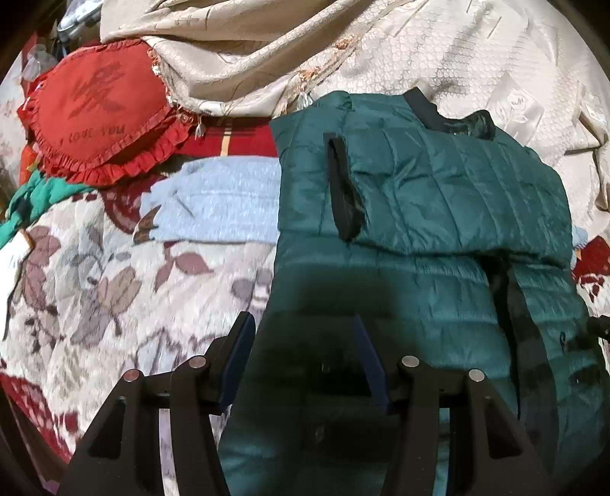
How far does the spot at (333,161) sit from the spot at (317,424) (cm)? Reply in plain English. The spot at (317,424) and the spot at (333,161) are 21.5 centimetres apart.
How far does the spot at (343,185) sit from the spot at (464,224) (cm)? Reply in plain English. The spot at (464,224) and the spot at (343,185) are 12.0 centimetres apart.
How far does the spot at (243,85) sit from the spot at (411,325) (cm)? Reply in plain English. The spot at (411,325) and the spot at (243,85) are 40.8 centimetres apart.
